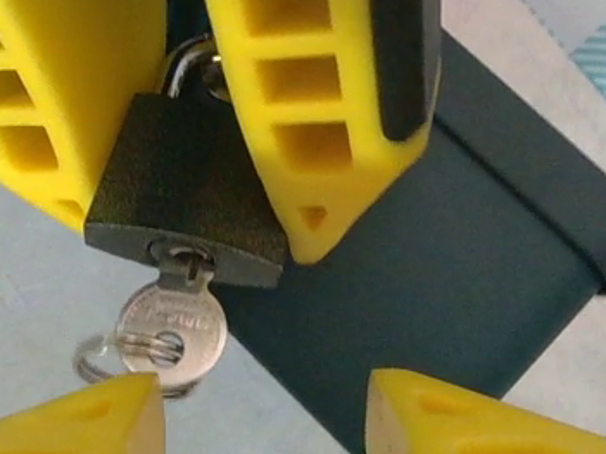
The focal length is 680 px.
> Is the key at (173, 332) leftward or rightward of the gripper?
Left.
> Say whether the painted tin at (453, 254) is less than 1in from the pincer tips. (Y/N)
N.
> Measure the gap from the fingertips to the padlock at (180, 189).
1.4in.
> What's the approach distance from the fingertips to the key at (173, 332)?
0.4in.
